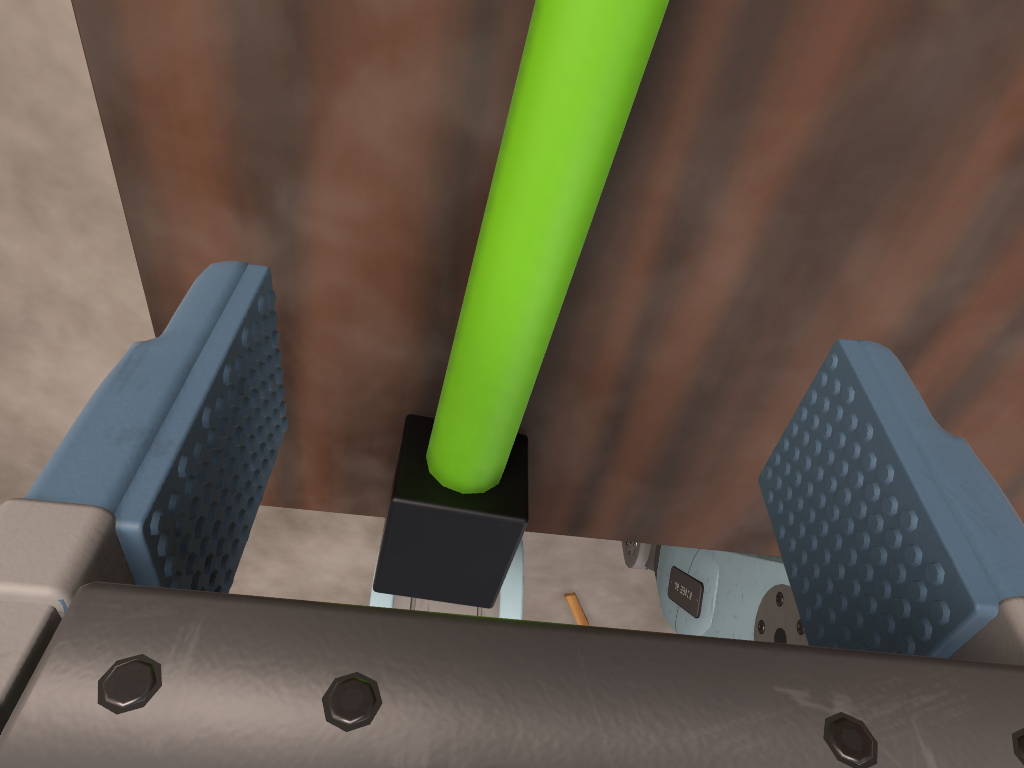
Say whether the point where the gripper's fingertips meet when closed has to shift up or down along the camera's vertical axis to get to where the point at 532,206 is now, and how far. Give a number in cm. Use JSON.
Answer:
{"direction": "up", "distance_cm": 4.6}

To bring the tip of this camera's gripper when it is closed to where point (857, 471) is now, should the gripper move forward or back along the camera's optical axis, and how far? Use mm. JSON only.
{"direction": "back", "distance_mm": 20}

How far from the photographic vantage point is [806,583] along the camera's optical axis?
12.2 centimetres

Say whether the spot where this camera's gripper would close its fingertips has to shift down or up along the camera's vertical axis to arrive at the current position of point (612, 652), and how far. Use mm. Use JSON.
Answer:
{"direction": "down", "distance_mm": 25}

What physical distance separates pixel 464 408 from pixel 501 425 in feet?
0.046

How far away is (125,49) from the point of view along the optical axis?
0.192m

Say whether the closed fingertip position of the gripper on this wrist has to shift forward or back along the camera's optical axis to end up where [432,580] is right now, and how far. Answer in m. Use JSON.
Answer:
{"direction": "forward", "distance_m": 0.148}

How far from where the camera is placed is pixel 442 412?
0.244 m

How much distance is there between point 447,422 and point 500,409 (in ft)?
0.071

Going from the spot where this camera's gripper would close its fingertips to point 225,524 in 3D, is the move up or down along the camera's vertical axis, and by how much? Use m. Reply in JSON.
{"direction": "down", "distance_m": 0.021}

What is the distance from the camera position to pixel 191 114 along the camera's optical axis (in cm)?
20.4

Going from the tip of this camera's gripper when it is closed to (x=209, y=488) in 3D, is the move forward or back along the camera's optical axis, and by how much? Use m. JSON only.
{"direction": "back", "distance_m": 0.036}

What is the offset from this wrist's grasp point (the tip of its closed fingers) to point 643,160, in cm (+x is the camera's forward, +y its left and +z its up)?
(7.9, -3.3, 6.6)

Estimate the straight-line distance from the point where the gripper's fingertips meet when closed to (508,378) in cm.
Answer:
9.2

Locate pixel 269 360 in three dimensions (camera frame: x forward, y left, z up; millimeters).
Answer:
(119, 40, 4)

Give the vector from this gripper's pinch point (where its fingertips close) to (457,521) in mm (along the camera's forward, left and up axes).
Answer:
(124, 25, -49)

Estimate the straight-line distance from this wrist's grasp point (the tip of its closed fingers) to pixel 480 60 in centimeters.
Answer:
10.8

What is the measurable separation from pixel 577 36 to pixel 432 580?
0.201 meters

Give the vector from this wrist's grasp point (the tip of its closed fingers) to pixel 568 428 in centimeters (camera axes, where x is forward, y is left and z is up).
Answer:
(15.6, -1.7, -1.8)

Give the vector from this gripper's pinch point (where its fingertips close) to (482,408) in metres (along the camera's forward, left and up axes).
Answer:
(0.100, 0.015, -0.008)
